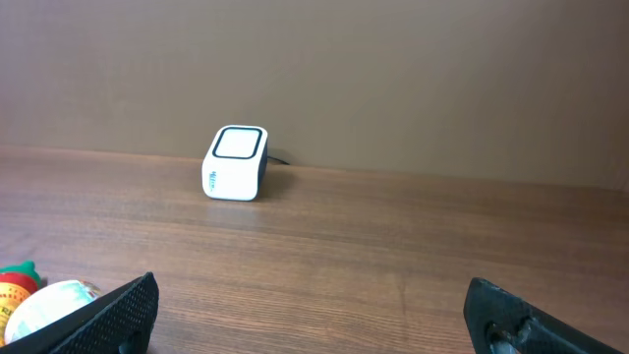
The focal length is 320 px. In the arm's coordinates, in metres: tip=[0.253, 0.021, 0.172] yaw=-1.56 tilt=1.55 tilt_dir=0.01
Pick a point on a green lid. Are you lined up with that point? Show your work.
Green lid: at (25, 268)
Spot straight below the gripper: below the picture
Gap right in the picture ≈ -0.273 m
Gap up in the picture ≈ 0.166 m
Picture right, in the arm's axes = (cos(yaw), sin(yaw)) = (cos(-1.56), sin(-1.56)) = (0.011, -1.000)
Picture up, in the arm's axes = (-sin(yaw), cos(yaw)) = (1.000, 0.011)
Move = gap right × picture right + gap up × picture up = -0.273 × (0.011, -1.000) + 0.166 × (1.000, 0.011) = (0.163, 0.275) m
New position = tip + move = (0.253, 0.021) + (0.163, 0.275) = (0.416, 0.296) m
Length of the move = √(0.163² + 0.275²) = 0.320 m
Lined up (within 0.02 m)? 0.320 ≥ 0.02, so no
